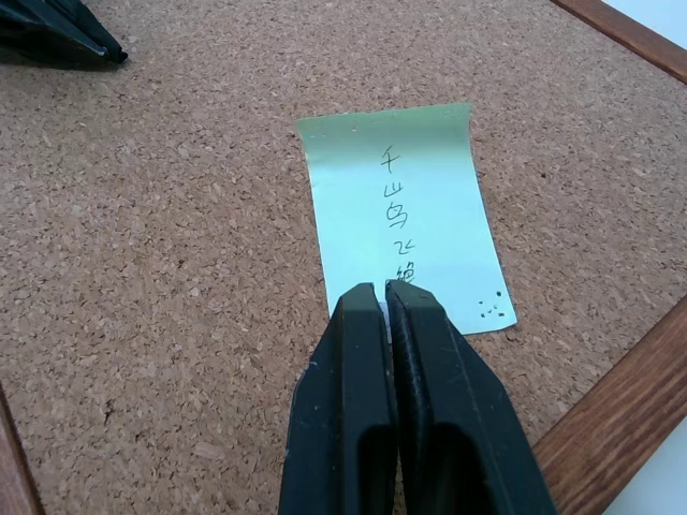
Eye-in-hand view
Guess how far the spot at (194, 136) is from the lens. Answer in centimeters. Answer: 14.4 cm
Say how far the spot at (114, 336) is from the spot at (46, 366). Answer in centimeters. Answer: 1.7 cm
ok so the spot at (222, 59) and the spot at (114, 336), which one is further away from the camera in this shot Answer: the spot at (222, 59)
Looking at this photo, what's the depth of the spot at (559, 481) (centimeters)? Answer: 9.5 cm
